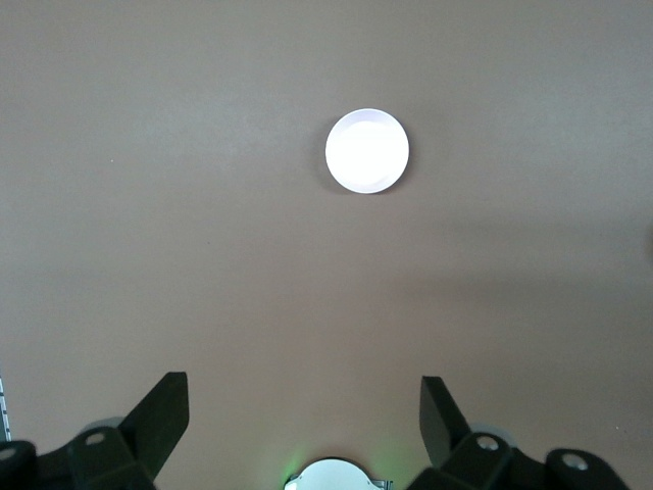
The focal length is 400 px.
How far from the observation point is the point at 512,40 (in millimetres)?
565

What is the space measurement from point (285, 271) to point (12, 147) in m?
0.494

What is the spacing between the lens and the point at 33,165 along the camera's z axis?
2.132 ft

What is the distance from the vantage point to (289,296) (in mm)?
659

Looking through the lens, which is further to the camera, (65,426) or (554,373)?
(65,426)

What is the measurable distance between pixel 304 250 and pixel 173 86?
32.7cm

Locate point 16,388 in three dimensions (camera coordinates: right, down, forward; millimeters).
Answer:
(-582, 259, 730)

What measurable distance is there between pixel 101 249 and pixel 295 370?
15.34 inches

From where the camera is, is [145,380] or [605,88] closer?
[605,88]

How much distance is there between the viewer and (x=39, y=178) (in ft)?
2.144

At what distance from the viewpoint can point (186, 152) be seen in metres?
0.628

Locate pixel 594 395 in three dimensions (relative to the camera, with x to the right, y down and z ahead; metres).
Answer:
(0.439, 0.243, 0.650)

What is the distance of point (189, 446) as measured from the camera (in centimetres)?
72.7

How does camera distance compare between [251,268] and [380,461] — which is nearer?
[251,268]

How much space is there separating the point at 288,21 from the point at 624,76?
49.3 cm

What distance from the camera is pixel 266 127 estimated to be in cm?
61.3

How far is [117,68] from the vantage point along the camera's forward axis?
0.612 metres
